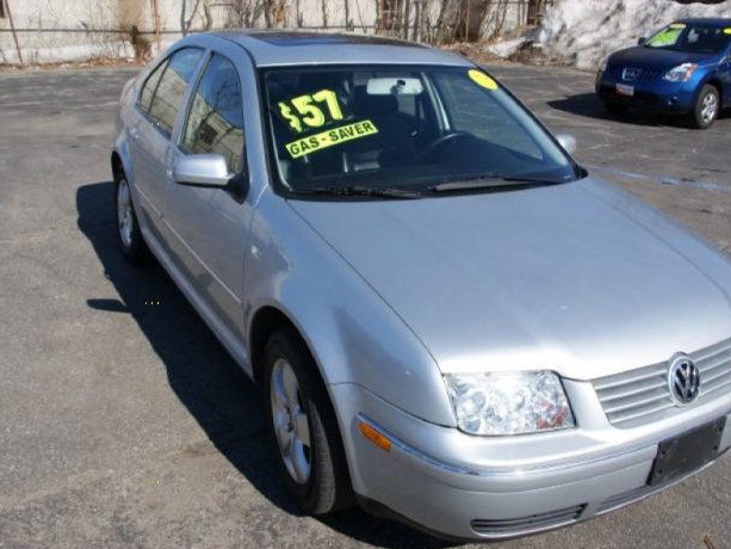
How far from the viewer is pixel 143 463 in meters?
3.25

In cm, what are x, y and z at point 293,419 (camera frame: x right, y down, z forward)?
(-26, 53, 292)

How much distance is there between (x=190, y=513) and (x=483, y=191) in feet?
5.74

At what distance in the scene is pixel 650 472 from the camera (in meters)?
2.48

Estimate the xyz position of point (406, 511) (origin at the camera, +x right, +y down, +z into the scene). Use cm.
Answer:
(13, 74, 247)

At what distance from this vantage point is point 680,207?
23.9 feet

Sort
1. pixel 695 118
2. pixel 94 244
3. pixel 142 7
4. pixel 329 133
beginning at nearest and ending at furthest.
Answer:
pixel 329 133 → pixel 94 244 → pixel 695 118 → pixel 142 7

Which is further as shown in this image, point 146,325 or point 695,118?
point 695,118

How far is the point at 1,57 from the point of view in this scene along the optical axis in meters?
17.7

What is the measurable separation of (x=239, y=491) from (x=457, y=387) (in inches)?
47.9

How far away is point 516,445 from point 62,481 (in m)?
1.85

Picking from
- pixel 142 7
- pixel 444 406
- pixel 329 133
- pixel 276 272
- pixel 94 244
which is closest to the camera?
pixel 444 406

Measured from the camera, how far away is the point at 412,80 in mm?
3879

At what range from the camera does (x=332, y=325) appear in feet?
8.43

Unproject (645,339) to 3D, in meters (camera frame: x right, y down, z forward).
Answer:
(0.90, 0.21, 2.49)

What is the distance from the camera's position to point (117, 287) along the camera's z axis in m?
5.03

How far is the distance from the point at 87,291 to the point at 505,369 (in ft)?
11.1

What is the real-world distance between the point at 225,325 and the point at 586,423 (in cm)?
177

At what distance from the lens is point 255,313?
10.0ft

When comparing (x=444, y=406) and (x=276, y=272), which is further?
(x=276, y=272)

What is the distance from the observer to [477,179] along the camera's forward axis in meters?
3.45

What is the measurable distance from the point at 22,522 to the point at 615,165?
7.78 metres

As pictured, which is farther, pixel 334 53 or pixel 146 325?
pixel 146 325
